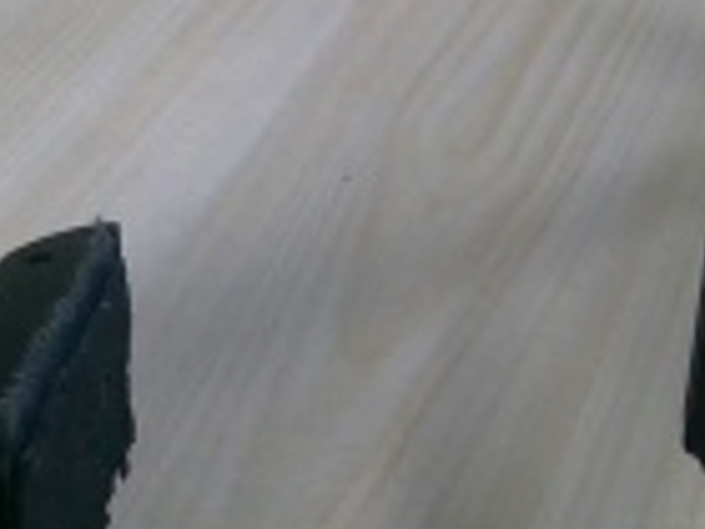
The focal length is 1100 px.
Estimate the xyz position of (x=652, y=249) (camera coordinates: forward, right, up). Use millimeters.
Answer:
(202, 55, 3)

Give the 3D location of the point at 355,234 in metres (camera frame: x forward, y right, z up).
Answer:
(0.197, 0.000, 0.006)

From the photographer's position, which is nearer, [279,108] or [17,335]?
[17,335]

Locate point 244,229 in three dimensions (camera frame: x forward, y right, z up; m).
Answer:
(0.195, -0.019, 0.006)

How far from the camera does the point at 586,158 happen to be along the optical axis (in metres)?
0.214

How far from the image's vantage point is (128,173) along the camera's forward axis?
20.0cm

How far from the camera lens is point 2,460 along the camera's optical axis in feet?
0.226

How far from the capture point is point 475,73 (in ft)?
0.740

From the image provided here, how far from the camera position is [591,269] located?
0.648 feet

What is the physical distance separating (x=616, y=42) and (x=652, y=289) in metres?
0.066

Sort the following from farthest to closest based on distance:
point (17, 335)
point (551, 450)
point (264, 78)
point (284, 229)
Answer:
point (264, 78), point (284, 229), point (551, 450), point (17, 335)

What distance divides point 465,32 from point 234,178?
2.56 inches

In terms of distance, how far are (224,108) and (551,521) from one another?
0.099m

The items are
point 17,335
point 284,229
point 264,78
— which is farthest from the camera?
point 264,78

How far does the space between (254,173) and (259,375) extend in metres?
0.043

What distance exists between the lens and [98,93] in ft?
0.695

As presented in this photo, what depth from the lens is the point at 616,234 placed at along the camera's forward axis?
203mm

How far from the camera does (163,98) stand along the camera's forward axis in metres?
0.213

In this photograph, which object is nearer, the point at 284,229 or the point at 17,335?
the point at 17,335

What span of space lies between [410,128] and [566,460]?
0.242 feet

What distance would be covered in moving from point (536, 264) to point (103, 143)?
0.083 meters

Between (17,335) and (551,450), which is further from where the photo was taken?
(551,450)

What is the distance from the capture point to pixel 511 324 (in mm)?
189
